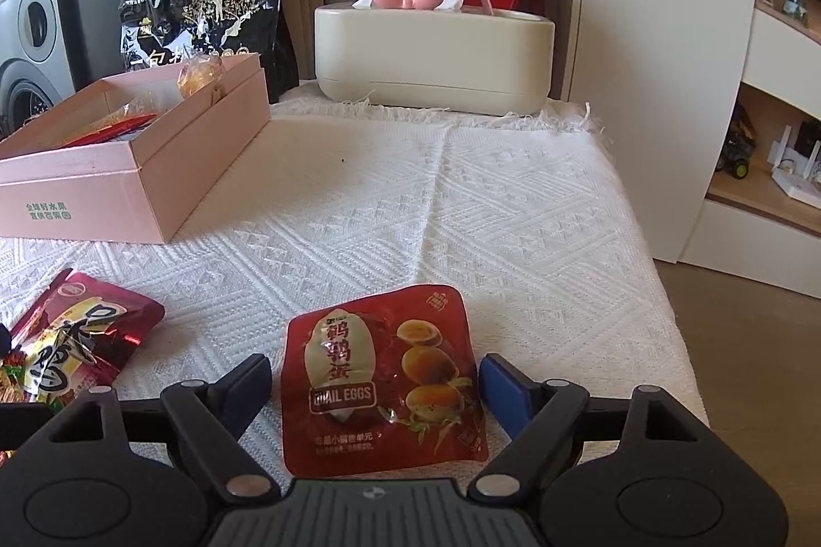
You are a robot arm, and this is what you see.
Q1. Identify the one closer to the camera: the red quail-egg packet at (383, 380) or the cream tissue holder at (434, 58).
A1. The red quail-egg packet.

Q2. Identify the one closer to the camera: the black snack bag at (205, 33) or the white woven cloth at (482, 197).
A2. The white woven cloth.

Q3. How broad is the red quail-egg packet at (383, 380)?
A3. About 2.6 in.

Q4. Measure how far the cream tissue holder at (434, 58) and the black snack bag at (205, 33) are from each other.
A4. About 10.4 in.

